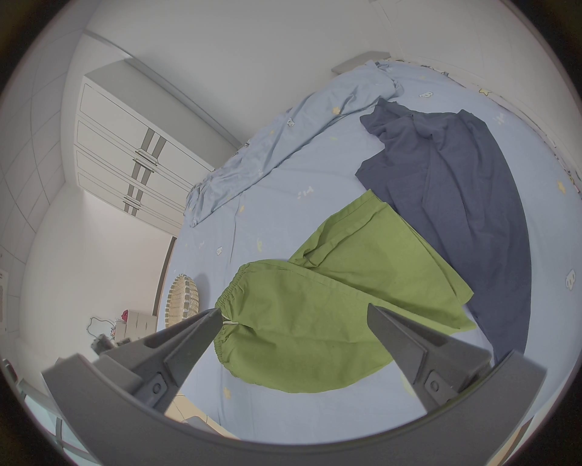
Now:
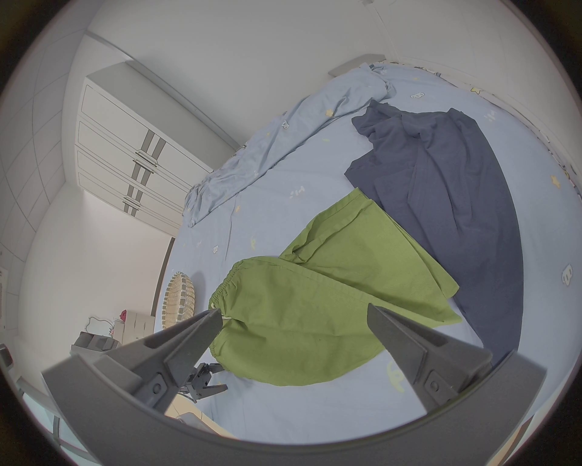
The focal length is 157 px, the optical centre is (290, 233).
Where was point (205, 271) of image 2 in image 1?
[209, 273]
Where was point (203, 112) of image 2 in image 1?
[204, 109]
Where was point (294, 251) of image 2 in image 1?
[304, 255]
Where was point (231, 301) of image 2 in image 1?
[239, 306]
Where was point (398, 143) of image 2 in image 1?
[410, 144]
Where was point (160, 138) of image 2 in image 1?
[160, 137]
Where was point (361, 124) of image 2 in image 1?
[370, 123]
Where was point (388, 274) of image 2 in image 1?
[404, 280]
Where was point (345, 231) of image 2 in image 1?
[358, 235]
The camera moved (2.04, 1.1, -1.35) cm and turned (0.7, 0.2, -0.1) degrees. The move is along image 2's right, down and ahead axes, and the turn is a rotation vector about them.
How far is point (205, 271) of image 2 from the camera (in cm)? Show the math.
In image 1: (209, 273)
Lens distortion: too large to triangulate
Depth ~ 58.4 cm
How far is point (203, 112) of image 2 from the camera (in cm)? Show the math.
In image 1: (204, 109)
Lens distortion: too large to triangulate
Depth ~ 116.9 cm
